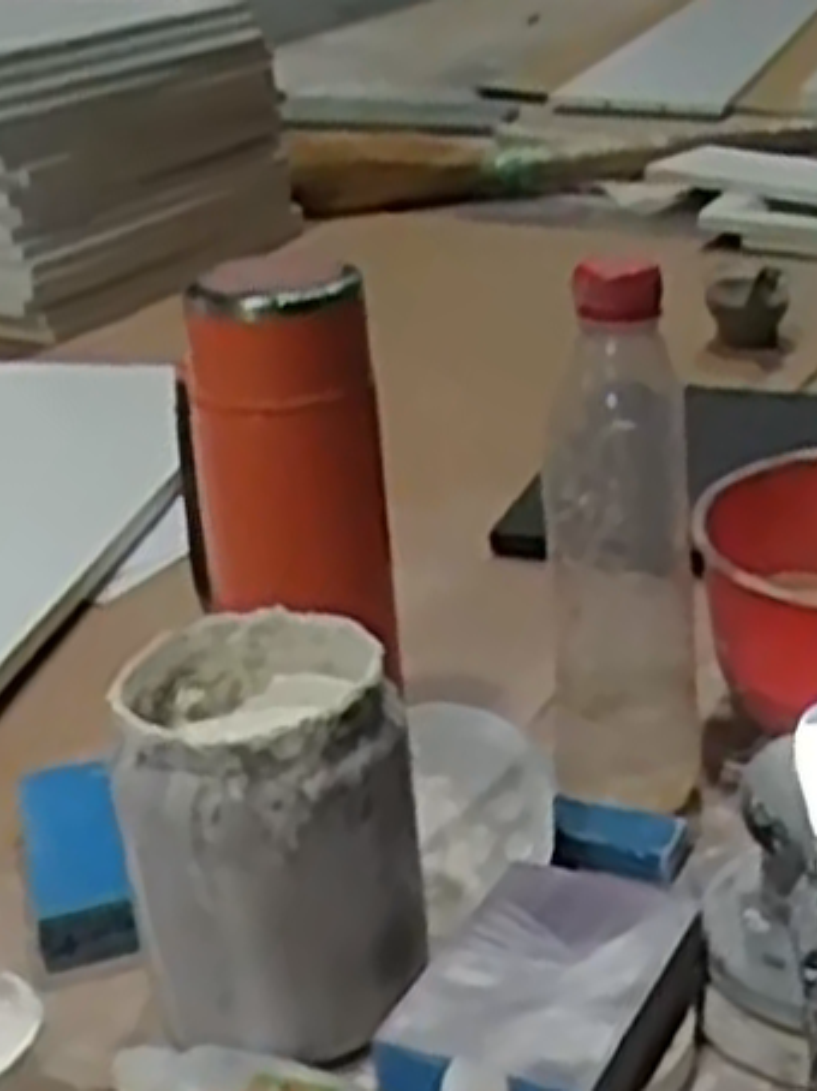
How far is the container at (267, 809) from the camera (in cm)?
55.0
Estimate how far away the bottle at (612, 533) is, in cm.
63.8
